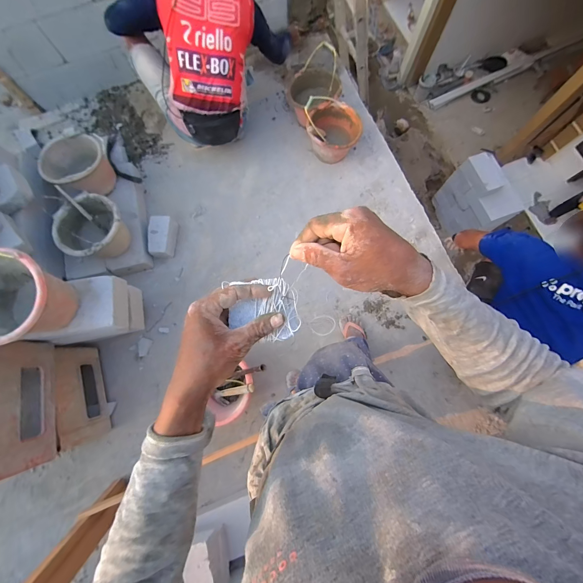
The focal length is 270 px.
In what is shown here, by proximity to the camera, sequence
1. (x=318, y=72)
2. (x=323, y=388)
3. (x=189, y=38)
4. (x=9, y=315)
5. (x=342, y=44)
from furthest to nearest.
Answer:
(x=342, y=44) > (x=318, y=72) > (x=189, y=38) > (x=9, y=315) > (x=323, y=388)

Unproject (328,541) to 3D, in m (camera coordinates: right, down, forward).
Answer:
(0.026, 0.176, 0.194)

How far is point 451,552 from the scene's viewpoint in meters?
0.156

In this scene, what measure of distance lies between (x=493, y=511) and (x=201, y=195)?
1722 mm

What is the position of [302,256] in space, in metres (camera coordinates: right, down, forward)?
(0.011, -0.037, 0.289)

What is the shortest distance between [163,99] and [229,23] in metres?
0.453

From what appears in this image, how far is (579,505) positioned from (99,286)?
4.196ft

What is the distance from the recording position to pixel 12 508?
1.307 metres

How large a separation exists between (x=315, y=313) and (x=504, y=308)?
30.53 inches

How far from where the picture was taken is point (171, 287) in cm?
147.8

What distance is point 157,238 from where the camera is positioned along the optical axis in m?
1.463

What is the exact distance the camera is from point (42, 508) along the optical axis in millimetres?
1309

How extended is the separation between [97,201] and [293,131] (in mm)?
1150

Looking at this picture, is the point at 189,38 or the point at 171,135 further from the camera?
the point at 171,135

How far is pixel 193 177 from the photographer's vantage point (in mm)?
1644

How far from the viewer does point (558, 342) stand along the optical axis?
91.4 cm

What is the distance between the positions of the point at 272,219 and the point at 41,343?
1.168m

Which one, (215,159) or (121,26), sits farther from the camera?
(215,159)

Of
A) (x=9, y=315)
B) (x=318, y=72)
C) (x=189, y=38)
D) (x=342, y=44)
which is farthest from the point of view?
(x=342, y=44)

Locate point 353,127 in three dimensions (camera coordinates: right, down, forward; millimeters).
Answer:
(352, -928, 1550)

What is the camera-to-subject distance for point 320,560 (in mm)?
181

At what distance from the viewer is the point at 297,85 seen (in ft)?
5.207
